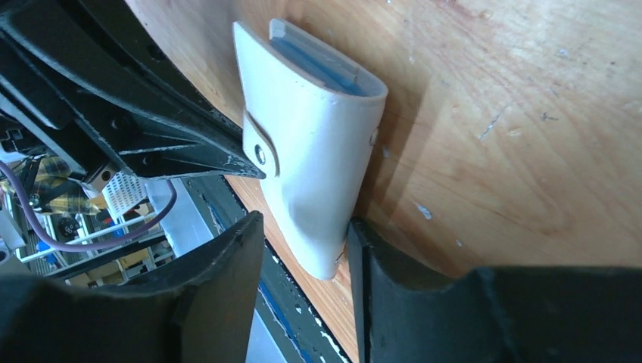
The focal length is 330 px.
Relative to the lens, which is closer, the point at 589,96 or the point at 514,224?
the point at 589,96

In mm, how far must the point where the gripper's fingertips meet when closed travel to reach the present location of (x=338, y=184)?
34

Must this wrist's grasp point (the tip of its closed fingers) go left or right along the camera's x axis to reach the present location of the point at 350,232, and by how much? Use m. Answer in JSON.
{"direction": "right", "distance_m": 0.020}

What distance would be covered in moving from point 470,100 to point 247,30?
0.283 feet

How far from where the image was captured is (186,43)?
0.267 meters

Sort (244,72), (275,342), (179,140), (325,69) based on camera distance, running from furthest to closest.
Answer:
(275,342) > (179,140) > (244,72) > (325,69)

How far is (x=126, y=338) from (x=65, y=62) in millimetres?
130

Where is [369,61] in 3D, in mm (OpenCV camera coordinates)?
(18, -42, 115)

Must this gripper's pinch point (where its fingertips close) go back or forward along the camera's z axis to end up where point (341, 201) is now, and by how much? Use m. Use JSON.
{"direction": "back", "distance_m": 0.020}

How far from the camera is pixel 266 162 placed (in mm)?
149

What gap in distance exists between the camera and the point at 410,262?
0.286 feet

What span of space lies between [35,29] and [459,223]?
6.76 inches

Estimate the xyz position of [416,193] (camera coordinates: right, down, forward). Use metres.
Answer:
(0.036, 0.005, 0.117)

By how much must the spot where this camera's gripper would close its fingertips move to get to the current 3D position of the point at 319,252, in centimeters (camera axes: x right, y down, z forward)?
(0.7, 1.6, 0.3)

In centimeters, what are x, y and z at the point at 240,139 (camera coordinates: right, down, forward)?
(-4.1, -2.1, 17.4)

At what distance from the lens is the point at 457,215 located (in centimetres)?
10.6

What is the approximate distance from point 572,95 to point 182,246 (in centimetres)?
69.4

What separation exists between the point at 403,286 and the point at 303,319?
0.682ft

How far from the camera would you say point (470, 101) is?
0.297 feet

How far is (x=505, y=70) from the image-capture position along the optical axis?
81mm

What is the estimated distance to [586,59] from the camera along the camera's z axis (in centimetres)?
6.8

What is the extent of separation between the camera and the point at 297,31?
12.8 cm

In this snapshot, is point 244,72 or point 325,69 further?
point 244,72

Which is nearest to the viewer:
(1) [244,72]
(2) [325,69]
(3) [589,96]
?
(3) [589,96]

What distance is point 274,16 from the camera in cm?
15.3

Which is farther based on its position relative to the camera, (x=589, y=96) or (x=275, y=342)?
(x=275, y=342)

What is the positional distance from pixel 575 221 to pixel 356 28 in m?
0.089
